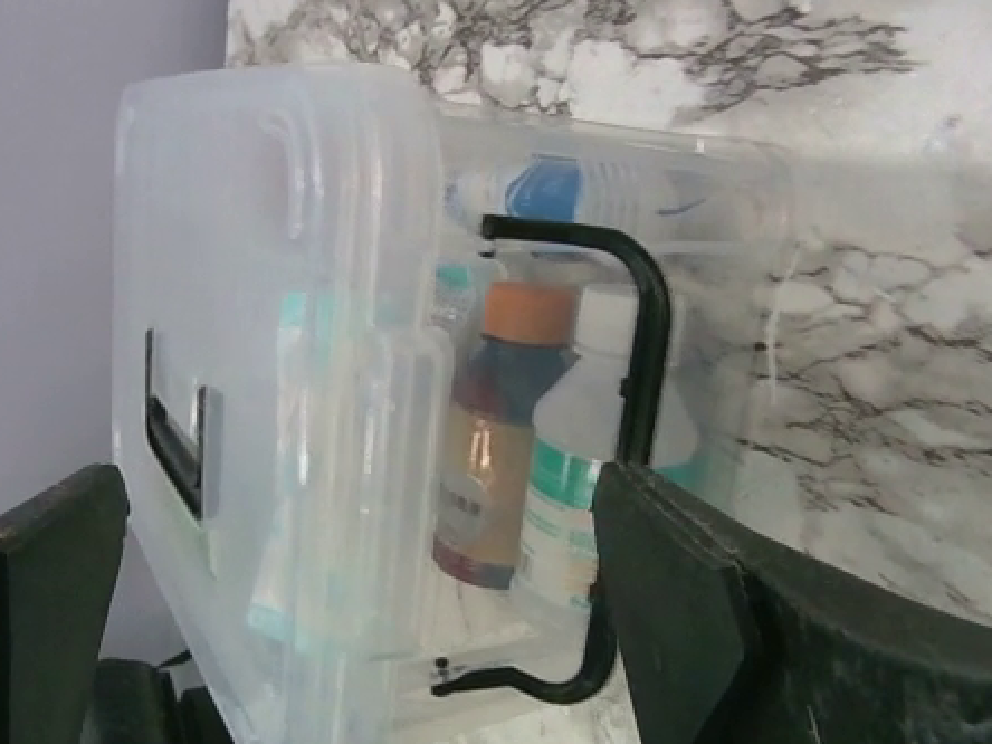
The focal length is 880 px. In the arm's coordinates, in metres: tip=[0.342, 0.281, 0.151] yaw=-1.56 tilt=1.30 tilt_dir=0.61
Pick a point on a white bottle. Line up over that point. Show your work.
White bottle: at (577, 416)
Where the gripper would land: (869, 452)
Offset right in the picture ≈ -0.057 m
Offset up in the picture ≈ 0.010 m
Picture right, in the arm's axes = (cos(yaw), sin(yaw)) = (cos(-1.56), sin(-1.56)) = (0.011, -1.000)
Picture up, in the arm's axes = (-sin(yaw), cos(yaw)) = (1.000, 0.011)
Move = offset right · picture right + offset up · picture up = -0.057 · (0.011, -1.000) + 0.010 · (1.000, 0.011) = (0.009, 0.057) m
Target = tip + move = (0.342, 0.281) + (0.009, 0.057) = (0.351, 0.338) m
Length of the move = √(0.009² + 0.057²) = 0.058 m
Already lined up (within 0.02 m)? 0.058 ≥ 0.02, so no
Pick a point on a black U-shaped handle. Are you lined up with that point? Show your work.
Black U-shaped handle: at (655, 309)
Where the gripper would land: (869, 452)
Offset right in the picture ≈ 0.003 m
Offset up in the picture ≈ 0.031 m
Picture right, in the arm's axes = (cos(yaw), sin(yaw)) = (cos(-1.56), sin(-1.56)) = (0.011, -1.000)
Picture up, in the arm's axes = (-sin(yaw), cos(yaw)) = (1.000, 0.011)
Move = offset right · picture right + offset up · picture up = 0.003 · (0.011, -1.000) + 0.031 · (1.000, 0.011) = (0.031, -0.003) m
Target = tip + move = (0.342, 0.281) + (0.031, -0.003) = (0.373, 0.278) m
Length of the move = √(0.031² + (-0.003)²) = 0.031 m
Lined up (within 0.02 m)? 0.031 ≥ 0.02, so no
